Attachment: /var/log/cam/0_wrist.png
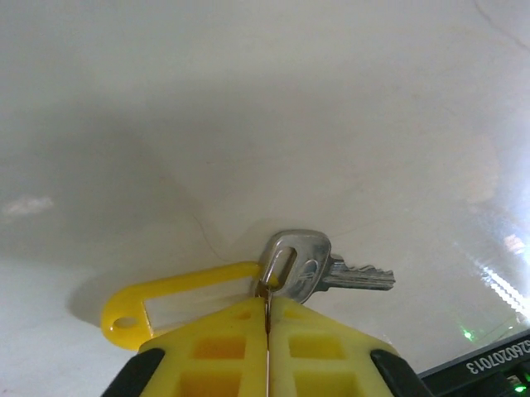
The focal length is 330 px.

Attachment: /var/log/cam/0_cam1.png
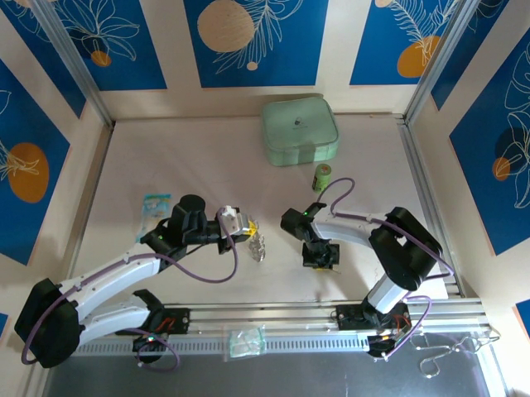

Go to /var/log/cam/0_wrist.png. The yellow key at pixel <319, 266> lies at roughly 10 cm from the camera.
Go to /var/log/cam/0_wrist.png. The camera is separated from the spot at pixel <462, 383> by 17 cm.
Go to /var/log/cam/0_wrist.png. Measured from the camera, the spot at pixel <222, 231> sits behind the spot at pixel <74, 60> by 3 cm.
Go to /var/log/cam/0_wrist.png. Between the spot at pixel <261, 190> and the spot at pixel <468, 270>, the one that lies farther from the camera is the spot at pixel <468, 270>.
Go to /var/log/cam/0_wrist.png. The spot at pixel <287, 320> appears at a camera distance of 8 cm.
